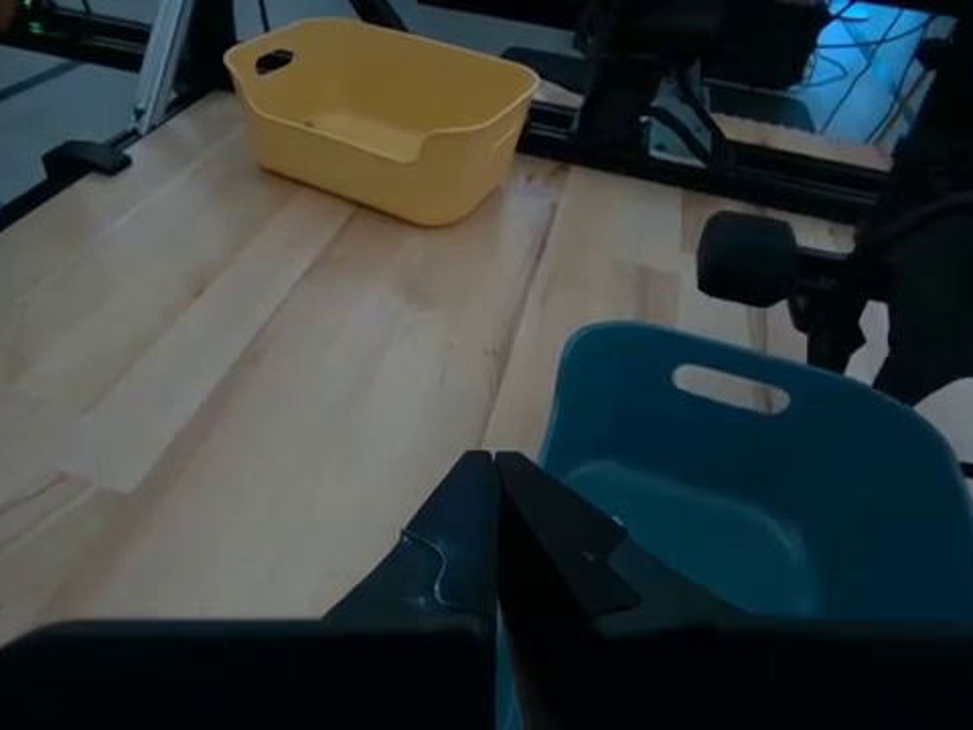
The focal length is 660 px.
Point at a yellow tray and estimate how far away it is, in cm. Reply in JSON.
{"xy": [388, 110], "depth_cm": 54.2}
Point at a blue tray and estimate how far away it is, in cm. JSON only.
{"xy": [797, 505], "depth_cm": 28.9}
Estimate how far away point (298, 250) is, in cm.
42.9
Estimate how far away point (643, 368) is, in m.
0.281
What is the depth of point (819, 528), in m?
0.281
